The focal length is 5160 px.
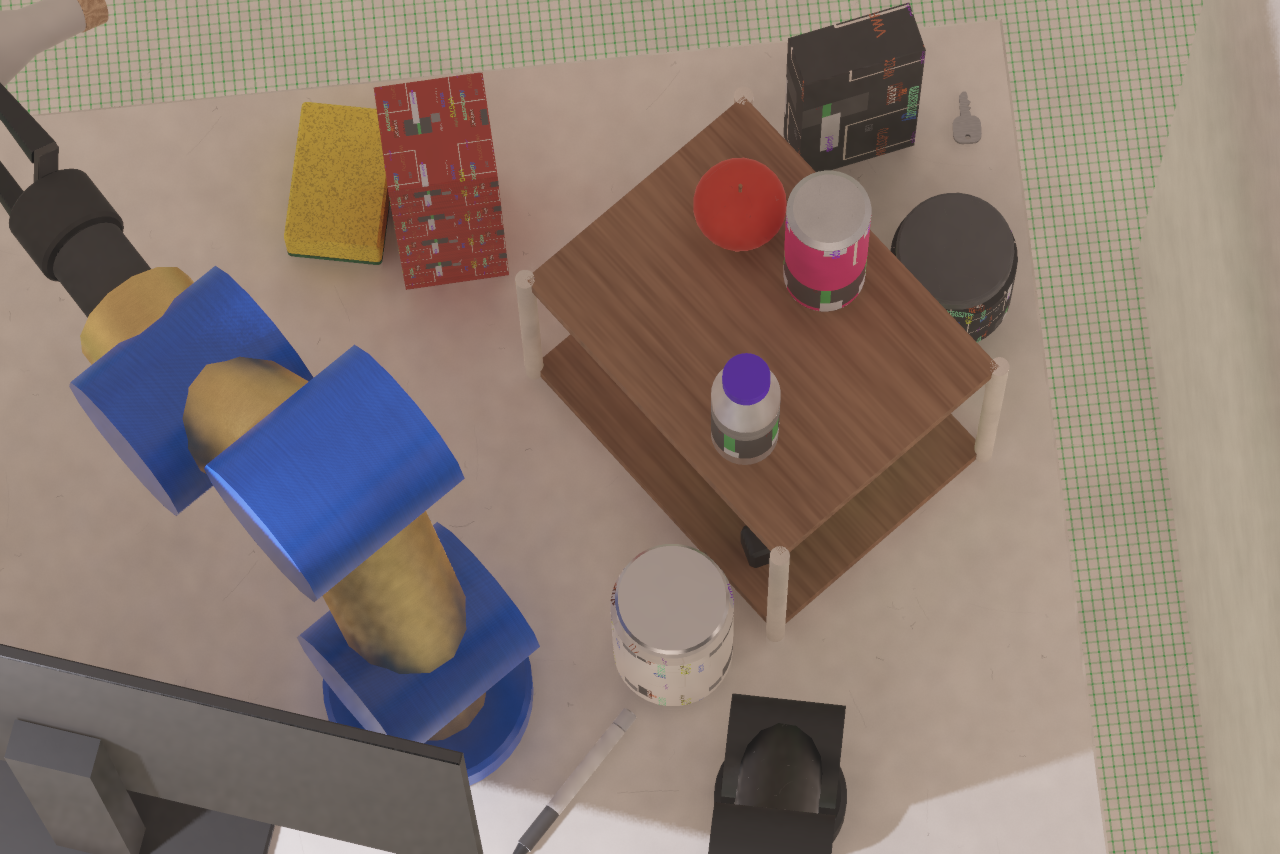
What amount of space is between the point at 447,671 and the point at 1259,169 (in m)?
0.65

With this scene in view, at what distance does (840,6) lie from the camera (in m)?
4.25

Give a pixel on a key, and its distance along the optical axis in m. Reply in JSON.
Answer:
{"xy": [966, 123], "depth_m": 3.583}

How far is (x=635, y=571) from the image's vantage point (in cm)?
335.3

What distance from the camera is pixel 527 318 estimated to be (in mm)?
3404

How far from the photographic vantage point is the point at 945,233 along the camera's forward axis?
3.46m

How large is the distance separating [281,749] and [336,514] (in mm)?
147

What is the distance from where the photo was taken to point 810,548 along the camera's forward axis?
11.447 feet

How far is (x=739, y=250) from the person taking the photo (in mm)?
3321

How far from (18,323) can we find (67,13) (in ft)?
0.92

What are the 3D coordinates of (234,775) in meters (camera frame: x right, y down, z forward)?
(-0.251, 0.216, 3.200)

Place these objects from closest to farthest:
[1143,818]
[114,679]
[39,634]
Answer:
[114,679] < [39,634] < [1143,818]

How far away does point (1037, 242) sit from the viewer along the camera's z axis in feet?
13.76

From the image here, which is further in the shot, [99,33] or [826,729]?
[99,33]

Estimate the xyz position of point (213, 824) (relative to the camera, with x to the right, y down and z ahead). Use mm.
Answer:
(-285, 265, 3444)

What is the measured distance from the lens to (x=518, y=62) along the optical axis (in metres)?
4.24

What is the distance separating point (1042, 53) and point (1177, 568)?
448mm

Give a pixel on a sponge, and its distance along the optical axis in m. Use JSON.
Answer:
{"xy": [338, 186], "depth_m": 3.540}

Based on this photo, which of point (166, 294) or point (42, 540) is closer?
point (166, 294)
